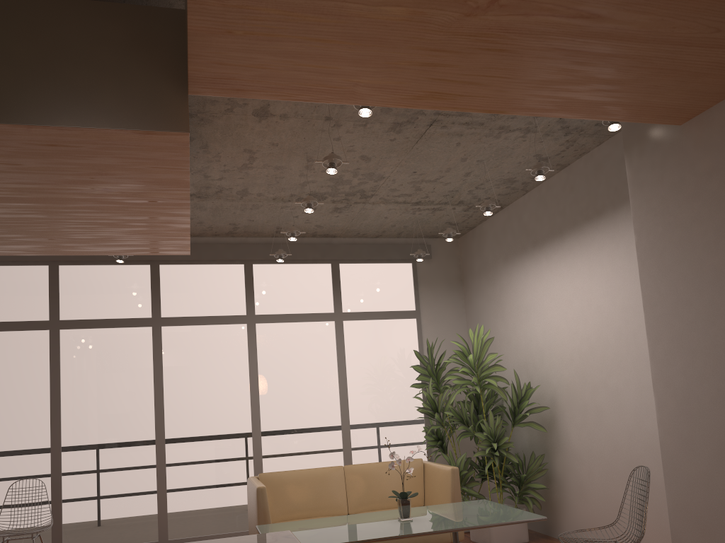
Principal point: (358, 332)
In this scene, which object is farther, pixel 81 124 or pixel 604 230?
pixel 604 230

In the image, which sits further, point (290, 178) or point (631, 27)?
point (290, 178)

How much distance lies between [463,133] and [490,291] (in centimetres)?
267

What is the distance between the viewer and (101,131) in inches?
104

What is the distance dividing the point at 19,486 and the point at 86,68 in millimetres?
4824

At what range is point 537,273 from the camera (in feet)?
20.2

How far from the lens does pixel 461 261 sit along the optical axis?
784cm

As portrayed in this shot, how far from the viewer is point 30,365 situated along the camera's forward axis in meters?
6.43

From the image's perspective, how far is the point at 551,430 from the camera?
19.7ft

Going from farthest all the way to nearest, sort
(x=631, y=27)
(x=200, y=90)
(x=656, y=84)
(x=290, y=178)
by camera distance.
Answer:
(x=290, y=178)
(x=656, y=84)
(x=200, y=90)
(x=631, y=27)

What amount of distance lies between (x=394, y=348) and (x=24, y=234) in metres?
4.41

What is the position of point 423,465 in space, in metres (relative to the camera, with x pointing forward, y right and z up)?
(6.14, 0.65, -1.31)

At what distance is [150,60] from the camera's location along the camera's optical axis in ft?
8.85

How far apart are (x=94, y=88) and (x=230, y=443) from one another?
4.79m

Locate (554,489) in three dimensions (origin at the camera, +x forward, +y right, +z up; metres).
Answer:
(5.99, 1.89, -1.51)

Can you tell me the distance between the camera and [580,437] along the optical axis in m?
5.57

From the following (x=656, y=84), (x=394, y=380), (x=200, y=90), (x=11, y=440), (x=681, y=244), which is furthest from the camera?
(x=394, y=380)

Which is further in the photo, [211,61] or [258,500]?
[258,500]

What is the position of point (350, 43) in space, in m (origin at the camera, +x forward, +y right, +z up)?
(2.42, -0.03, 1.12)

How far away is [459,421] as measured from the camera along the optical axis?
610 centimetres

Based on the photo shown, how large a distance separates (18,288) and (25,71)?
14.9ft

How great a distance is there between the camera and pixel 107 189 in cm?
329

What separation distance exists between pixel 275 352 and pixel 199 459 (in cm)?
143
